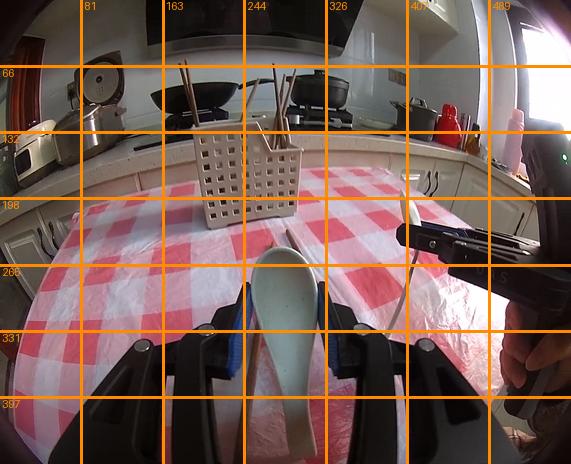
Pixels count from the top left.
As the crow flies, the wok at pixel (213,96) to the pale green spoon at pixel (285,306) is 66.7 cm.
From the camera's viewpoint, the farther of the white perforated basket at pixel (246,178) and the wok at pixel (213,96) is the wok.
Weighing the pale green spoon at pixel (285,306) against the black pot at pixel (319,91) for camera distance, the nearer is the pale green spoon.
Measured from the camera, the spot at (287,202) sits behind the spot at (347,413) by 21.2 cm.
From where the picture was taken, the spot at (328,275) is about 24.1 cm away.
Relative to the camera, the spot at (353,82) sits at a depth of 99.0 cm.
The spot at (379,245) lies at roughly 28.8 cm from the camera.
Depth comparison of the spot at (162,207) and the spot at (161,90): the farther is the spot at (161,90).
